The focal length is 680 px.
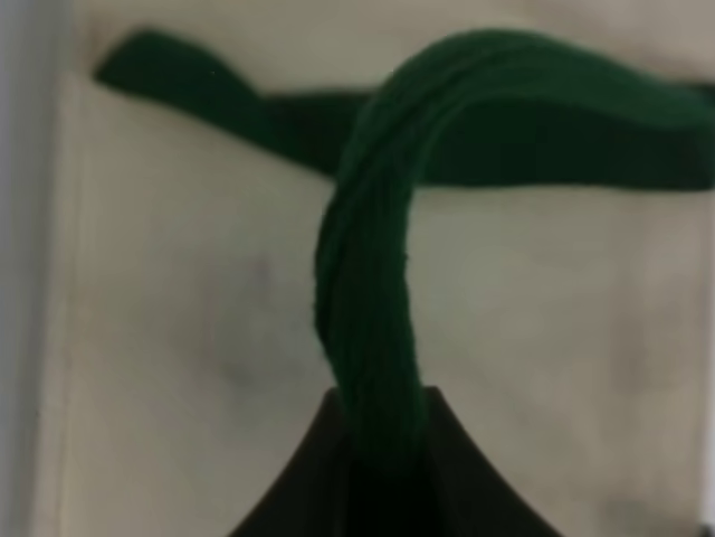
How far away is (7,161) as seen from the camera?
0.252 metres

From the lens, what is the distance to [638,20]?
290 mm

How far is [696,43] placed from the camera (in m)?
0.294

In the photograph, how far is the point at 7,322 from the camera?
25.4cm

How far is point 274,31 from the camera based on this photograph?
0.850 feet

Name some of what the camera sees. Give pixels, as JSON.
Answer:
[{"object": "strap", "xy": [368, 279]}, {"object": "cream cloth", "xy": [168, 302]}]

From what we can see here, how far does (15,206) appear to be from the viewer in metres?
0.253

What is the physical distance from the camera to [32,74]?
0.253m
